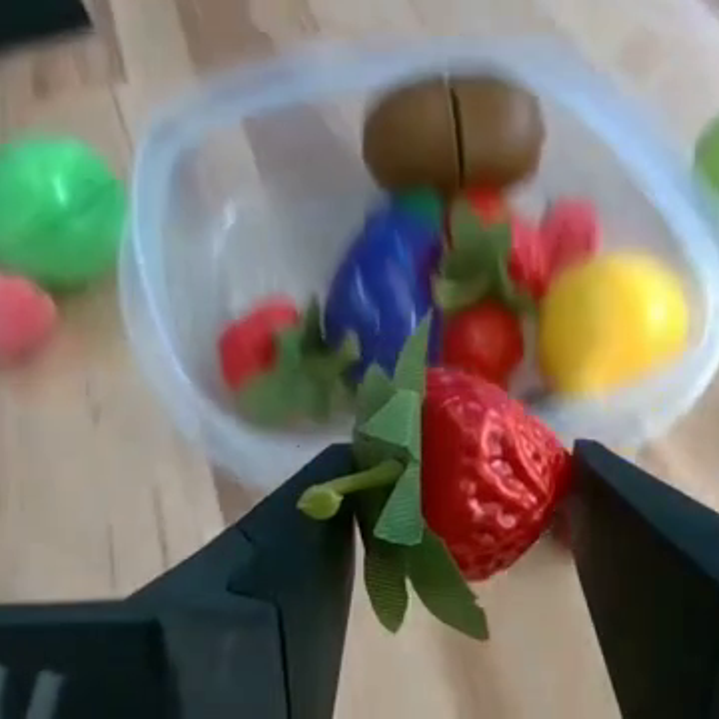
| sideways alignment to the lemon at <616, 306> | Right by 4.6cm. |
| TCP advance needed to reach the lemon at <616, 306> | 7.4cm. |
